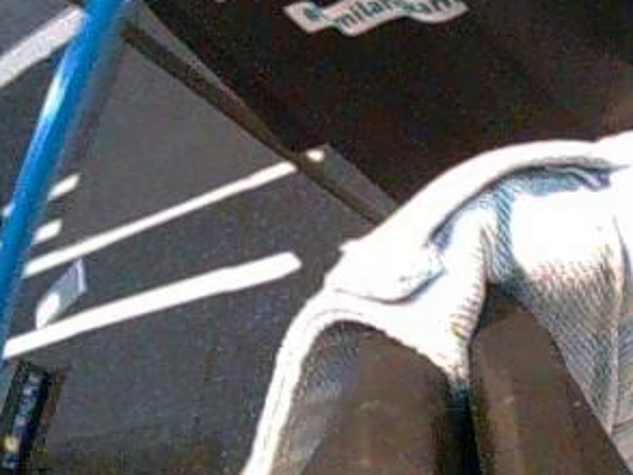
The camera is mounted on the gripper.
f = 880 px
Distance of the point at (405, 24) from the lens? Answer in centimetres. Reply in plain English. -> It's roughly 53.4 cm from the lens.
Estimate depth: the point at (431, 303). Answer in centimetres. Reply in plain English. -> Close to 9.2 cm.
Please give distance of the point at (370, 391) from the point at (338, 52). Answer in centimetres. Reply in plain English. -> About 53.1 cm apart.
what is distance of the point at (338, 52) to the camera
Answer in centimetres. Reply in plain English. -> It's about 58.7 cm away.
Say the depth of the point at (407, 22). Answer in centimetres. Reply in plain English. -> I'd estimate 53.0 cm.
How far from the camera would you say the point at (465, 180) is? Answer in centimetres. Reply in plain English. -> 10.9 cm from the camera.
